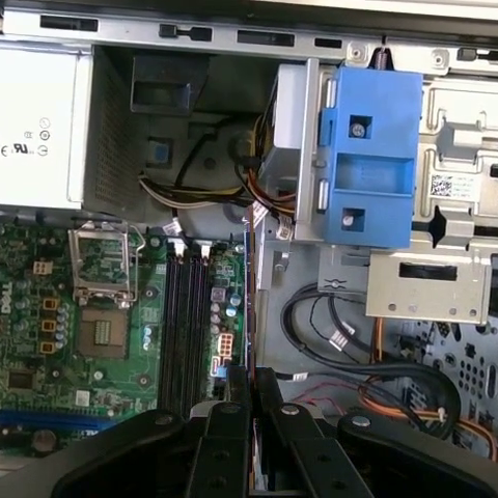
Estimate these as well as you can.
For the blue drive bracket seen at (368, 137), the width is 1.7 in.
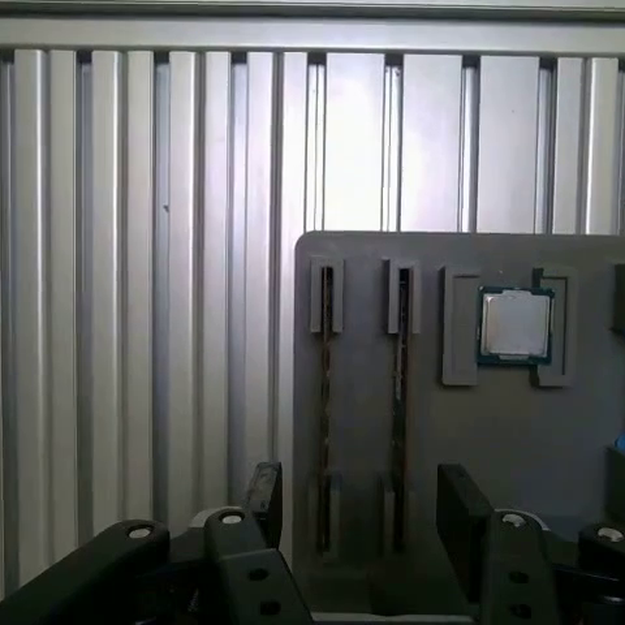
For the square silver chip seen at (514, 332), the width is 1.3 in.
